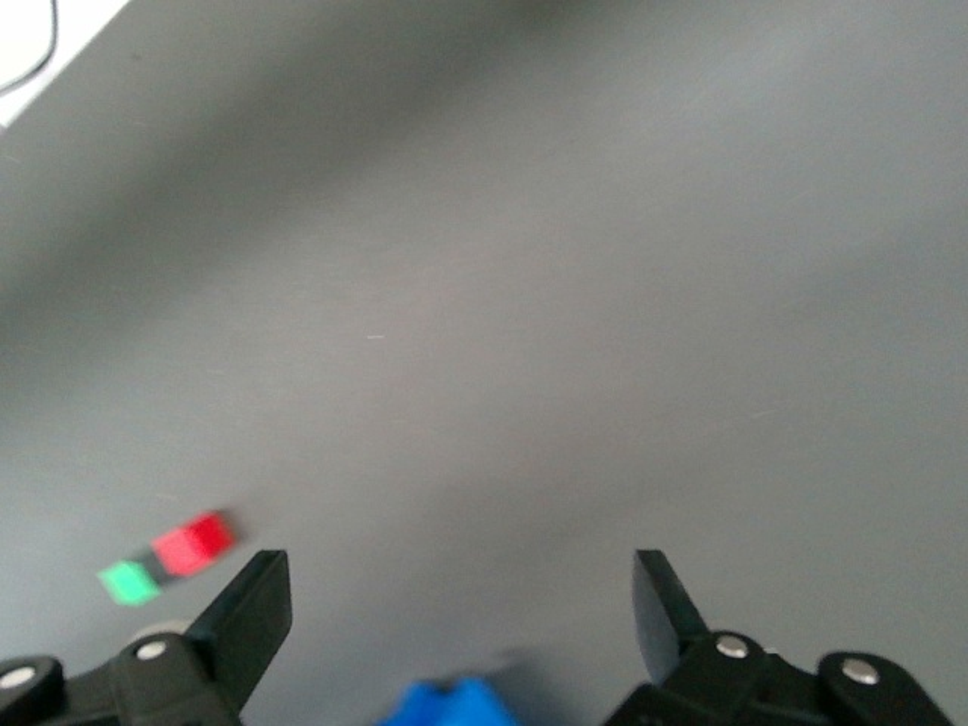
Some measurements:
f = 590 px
Prompt: Can I get the width of the red cube near <189, 548>? Reply in plain English.
Response: Looks like 1.6 inches.

Prompt: Find the distance between the red cube near <189, 548> and the camera. Reply in plain English.
Response: About 19.9 inches from the camera.

Prompt: What's the 3D distance the red cube near <189, 548> to the green cube near <126, 581>? Reply in plain English.
Response: Estimated: 4.1 inches.

